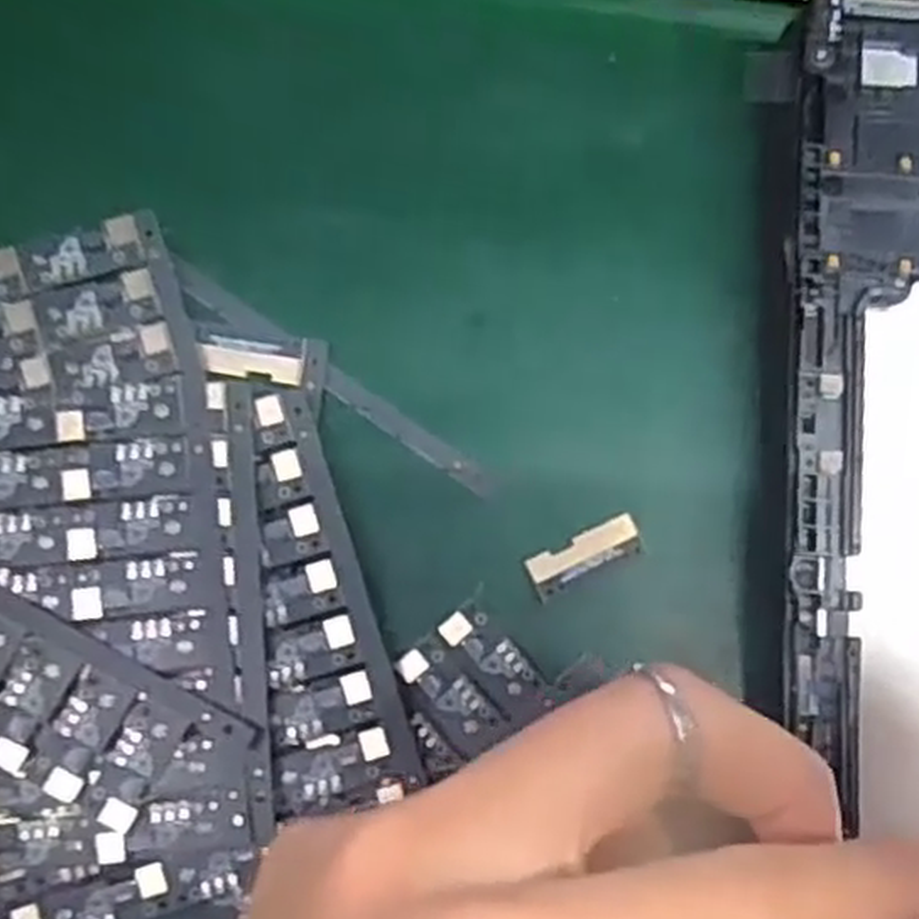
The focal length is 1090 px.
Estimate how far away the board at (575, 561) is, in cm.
23.6
